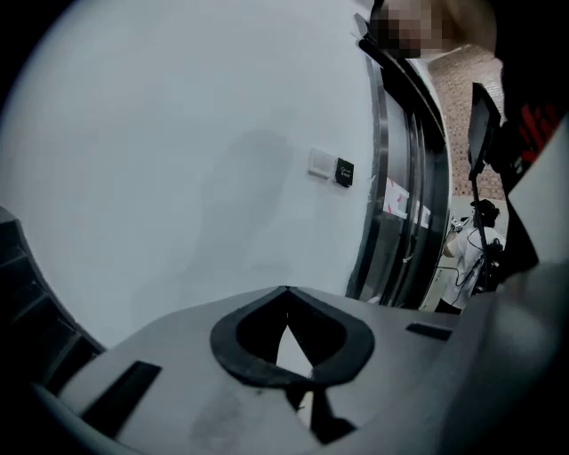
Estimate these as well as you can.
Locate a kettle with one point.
The camera can't see the kettle from here.
the depth at the wall switch @ (321, 162)? Tell me briefly.
0.417m or so.
